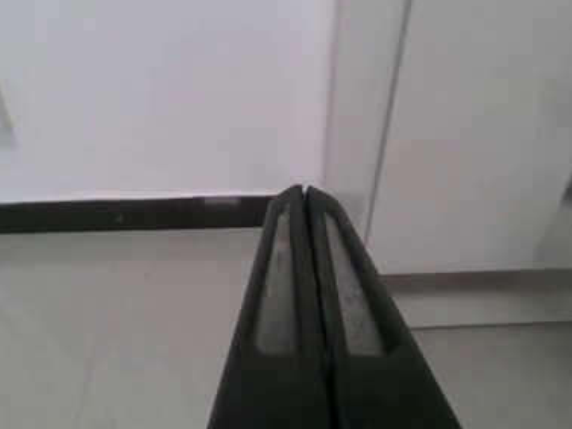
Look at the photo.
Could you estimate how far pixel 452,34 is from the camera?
about 45 cm

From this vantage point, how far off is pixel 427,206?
about 58 cm

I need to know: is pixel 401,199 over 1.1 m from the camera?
no

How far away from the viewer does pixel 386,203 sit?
about 57 cm

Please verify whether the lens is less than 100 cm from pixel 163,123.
yes

